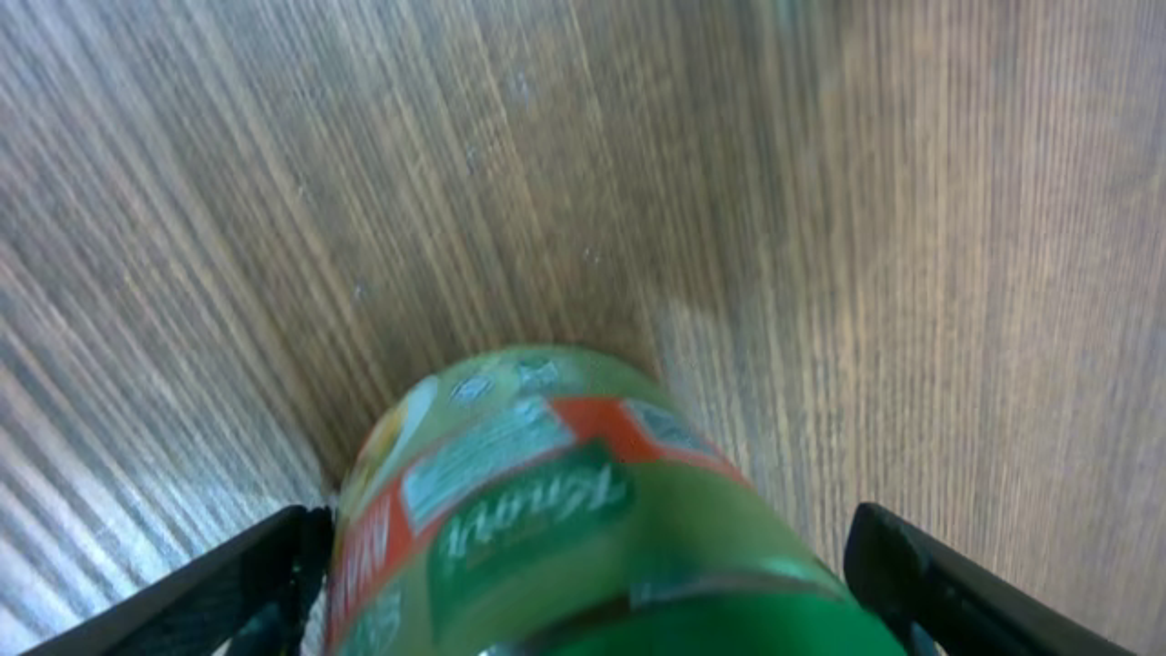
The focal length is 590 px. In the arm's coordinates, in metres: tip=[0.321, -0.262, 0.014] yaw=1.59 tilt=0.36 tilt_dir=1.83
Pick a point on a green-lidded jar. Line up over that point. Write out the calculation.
Green-lidded jar: at (556, 529)
Going straight down, the gripper lands at: (533, 450)
Offset right in the picture ~ -0.011 m (measured parallel to the ground, though from here the point appears right of the landing spot)
Offset up in the picture ~ 0.023 m (measured parallel to the ground, though from here the point appears below the landing spot)
Picture right, in the arm's axes = (cos(yaw), sin(yaw)) = (cos(1.59), sin(1.59)) = (-0.019, 1.000)
Picture up, in the arm's axes = (-sin(yaw), cos(yaw)) = (-1.000, -0.019)
Move = offset right * picture right + offset up * picture up = -0.011 * (-0.019, 1.000) + 0.023 * (-1.000, -0.019) = (-0.023, -0.011) m
New position = tip + move = (0.321, -0.262) + (-0.023, -0.011) = (0.298, -0.273) m
Length of the move = sqrt((-0.023)**2 + (-0.011)**2) = 0.025 m
Lined up before moving (within 0.02 m)? 0.025 >= 0.02, so no
